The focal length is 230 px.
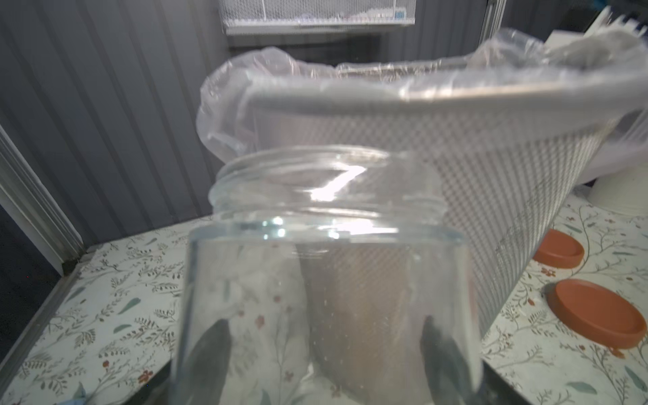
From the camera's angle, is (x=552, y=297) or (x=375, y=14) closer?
(x=552, y=297)

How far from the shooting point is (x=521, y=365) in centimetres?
25.9

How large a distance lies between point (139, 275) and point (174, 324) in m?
0.15

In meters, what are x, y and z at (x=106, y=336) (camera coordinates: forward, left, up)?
(0.323, 0.311, -0.180)

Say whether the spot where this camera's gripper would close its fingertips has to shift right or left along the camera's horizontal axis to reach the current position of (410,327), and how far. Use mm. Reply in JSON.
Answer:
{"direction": "right", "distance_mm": 22}

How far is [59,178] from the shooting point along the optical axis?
0.47 meters

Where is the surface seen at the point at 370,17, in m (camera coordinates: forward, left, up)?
(0.483, -0.099, 0.369)

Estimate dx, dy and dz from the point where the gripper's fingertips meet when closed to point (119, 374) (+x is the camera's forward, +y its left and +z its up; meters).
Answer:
(0.186, 0.254, -0.150)

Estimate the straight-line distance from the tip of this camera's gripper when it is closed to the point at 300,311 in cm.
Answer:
4.4

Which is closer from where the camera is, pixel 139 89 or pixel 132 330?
pixel 132 330

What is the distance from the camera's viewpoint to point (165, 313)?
1.139 feet

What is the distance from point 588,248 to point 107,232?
99.7cm

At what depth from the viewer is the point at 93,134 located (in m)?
0.46

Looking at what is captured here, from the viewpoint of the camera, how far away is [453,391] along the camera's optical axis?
55 millimetres

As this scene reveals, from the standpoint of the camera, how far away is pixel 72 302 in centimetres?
37.7

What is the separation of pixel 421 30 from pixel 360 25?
28.7 cm

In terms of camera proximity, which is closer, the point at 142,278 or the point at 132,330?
the point at 132,330

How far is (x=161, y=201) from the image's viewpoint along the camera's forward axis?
562 mm

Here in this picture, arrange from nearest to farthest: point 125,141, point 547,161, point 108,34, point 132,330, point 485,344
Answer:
point 547,161 < point 485,344 < point 132,330 < point 108,34 < point 125,141

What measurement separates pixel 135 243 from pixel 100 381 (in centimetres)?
29.0

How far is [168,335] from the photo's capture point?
318 millimetres

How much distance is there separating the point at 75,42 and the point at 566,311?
0.86 metres

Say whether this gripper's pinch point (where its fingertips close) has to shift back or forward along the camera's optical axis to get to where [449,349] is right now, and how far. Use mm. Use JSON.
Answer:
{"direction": "back", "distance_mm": 37}

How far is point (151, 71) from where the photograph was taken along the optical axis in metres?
0.45

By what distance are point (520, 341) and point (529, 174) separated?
302 millimetres

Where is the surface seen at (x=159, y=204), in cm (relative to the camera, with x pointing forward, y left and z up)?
(56.3, 41.0, -0.6)

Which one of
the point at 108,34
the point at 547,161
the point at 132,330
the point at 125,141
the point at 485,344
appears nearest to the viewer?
the point at 547,161
